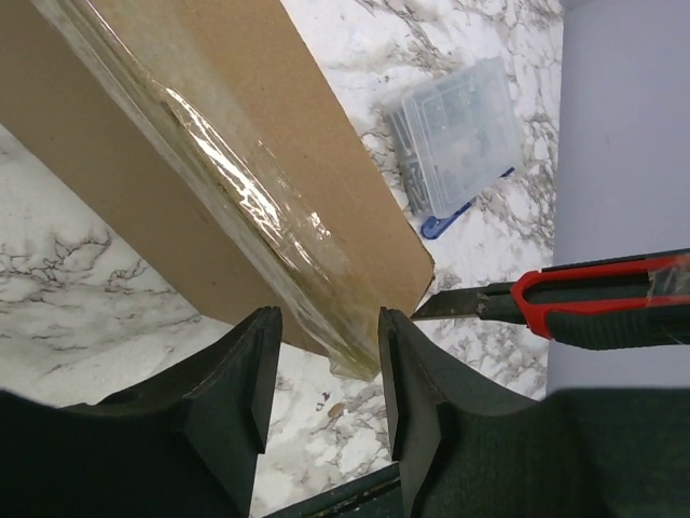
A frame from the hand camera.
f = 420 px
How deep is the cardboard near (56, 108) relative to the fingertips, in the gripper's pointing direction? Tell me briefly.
7.3 centimeters.
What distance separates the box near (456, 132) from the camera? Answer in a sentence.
The depth is 45.9 centimeters.
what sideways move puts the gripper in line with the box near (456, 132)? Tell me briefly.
Something like 12.5 centimeters right.
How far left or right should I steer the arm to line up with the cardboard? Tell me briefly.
Close to 10.9 centimeters left.
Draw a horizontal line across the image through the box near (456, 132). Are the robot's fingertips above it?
No.
